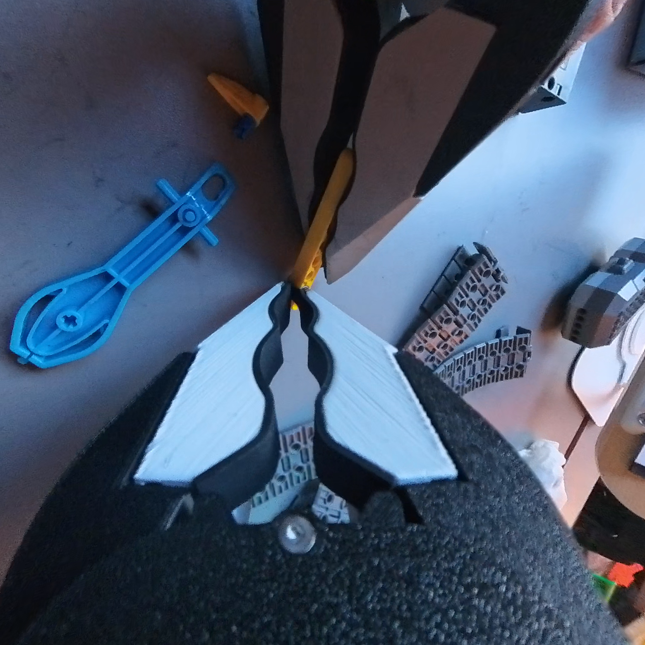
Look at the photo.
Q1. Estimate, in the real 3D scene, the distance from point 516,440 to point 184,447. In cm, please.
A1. 36.9

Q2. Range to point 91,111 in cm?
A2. 10.3

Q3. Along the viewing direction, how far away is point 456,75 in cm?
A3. 8.2

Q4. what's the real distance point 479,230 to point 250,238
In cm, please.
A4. 15.8

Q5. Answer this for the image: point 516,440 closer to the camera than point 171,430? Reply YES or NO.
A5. NO

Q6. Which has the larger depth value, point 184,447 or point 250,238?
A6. point 250,238

